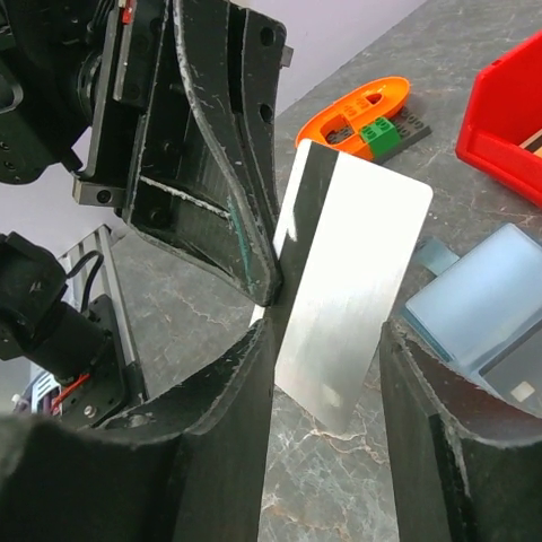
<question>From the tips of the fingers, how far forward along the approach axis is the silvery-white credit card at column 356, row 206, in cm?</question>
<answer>around 2.8 centimetres</answer>
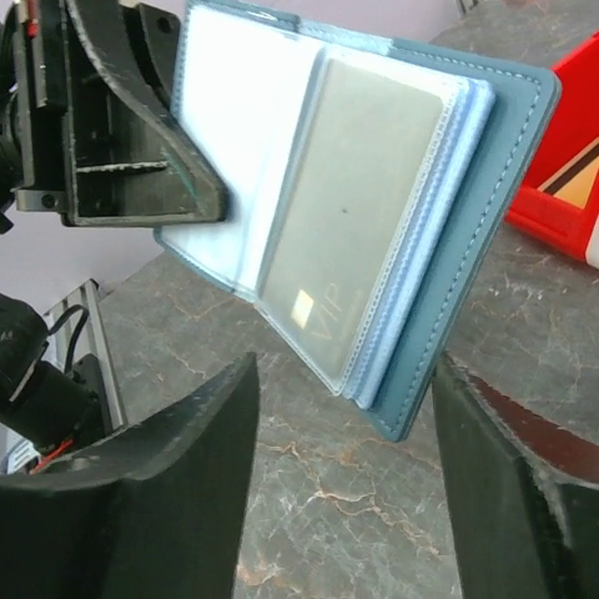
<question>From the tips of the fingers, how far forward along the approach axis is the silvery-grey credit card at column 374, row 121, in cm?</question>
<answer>around 4.6 centimetres</answer>
